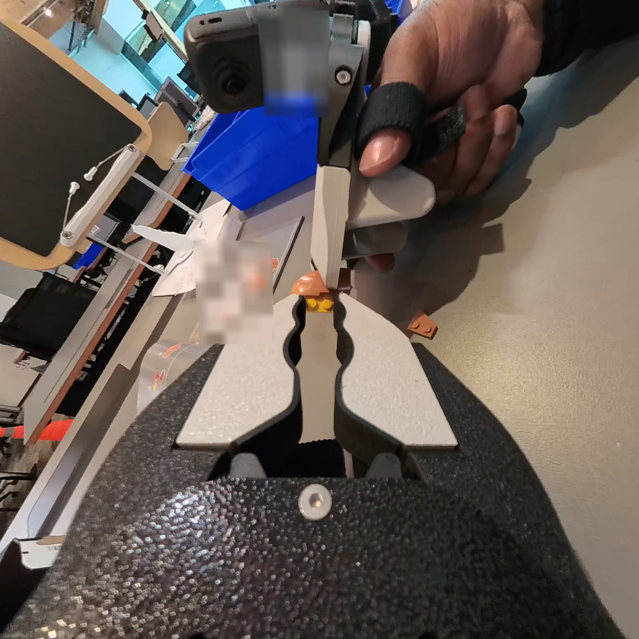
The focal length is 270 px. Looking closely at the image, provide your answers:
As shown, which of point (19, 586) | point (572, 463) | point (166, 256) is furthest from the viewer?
point (166, 256)

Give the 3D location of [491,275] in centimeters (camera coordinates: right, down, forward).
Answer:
(10.0, -2.5, 15.6)

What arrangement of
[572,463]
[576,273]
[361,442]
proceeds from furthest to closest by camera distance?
[576,273] → [572,463] → [361,442]

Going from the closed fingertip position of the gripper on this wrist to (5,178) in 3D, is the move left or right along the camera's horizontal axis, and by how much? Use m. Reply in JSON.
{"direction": "left", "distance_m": 0.478}

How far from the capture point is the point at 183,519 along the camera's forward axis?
0.047m

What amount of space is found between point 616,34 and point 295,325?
0.893 feet

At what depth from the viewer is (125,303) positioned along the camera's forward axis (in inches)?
74.68

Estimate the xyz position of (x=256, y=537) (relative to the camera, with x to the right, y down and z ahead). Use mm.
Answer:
(-11, 36, 44)

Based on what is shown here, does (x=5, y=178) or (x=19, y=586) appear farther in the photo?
(x=5, y=178)

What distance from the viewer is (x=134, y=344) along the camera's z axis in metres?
0.494

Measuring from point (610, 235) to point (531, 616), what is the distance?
166mm

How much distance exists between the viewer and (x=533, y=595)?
1.54 inches

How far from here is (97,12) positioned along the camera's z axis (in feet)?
16.040

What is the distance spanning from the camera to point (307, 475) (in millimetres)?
168

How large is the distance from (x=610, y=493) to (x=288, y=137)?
0.373m

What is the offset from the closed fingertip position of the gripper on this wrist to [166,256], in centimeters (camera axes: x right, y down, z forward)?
(-116.2, -46.9, 189.5)

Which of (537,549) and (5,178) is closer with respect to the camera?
(537,549)

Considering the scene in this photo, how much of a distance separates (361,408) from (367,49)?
0.166 m

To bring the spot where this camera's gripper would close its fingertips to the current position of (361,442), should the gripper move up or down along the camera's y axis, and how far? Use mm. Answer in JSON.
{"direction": "down", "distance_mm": 43}

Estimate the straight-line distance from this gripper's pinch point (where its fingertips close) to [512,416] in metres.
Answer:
0.106

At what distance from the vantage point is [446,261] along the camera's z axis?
17.8 cm

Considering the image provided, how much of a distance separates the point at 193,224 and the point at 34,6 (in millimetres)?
6865

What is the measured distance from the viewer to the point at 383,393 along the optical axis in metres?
0.075

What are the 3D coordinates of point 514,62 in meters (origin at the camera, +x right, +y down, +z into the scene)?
(0.102, -0.135, 0.141)

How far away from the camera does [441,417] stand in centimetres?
6.9

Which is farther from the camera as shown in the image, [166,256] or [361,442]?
[166,256]

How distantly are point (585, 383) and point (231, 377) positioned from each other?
0.463ft
